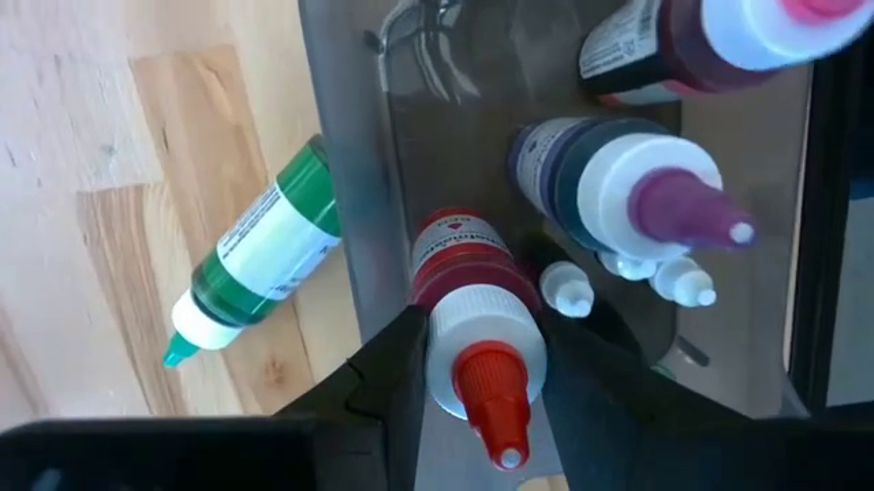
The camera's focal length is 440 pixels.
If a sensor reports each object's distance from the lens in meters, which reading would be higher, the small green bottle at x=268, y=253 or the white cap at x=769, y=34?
the small green bottle
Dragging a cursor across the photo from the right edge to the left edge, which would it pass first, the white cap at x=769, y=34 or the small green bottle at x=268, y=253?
the white cap
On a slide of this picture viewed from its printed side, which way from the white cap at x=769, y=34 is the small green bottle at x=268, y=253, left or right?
left
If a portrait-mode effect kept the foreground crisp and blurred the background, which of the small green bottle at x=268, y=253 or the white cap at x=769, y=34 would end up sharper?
the white cap
